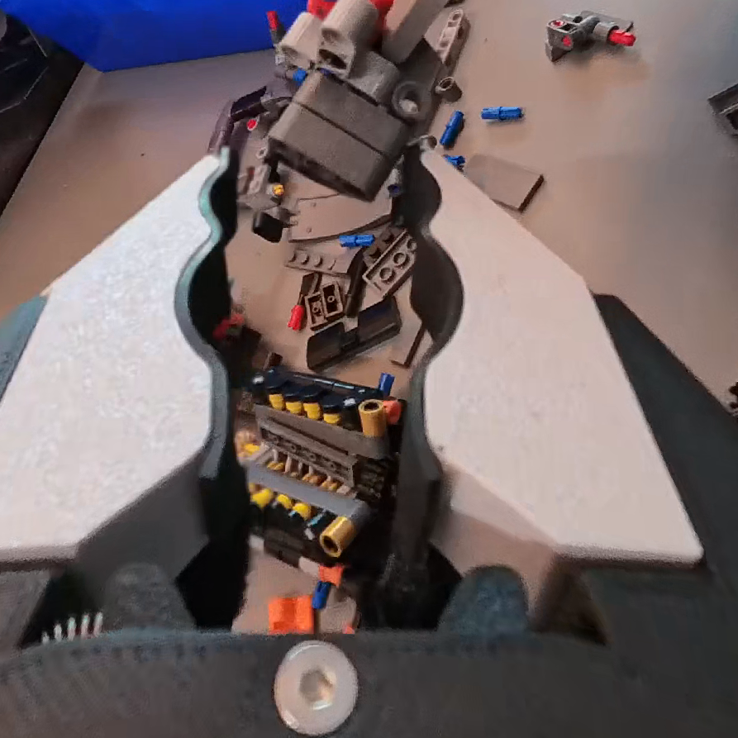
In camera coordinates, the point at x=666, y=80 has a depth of 22.7 centimetres.
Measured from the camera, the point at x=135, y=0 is 35.3 centimetres away.
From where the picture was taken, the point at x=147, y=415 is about 7.7 centimetres away.
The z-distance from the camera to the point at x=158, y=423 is 7.6 centimetres.
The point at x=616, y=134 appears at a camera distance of 23.1 centimetres.
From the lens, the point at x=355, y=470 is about 21.0 centimetres away.
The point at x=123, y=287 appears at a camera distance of 9.2 centimetres.
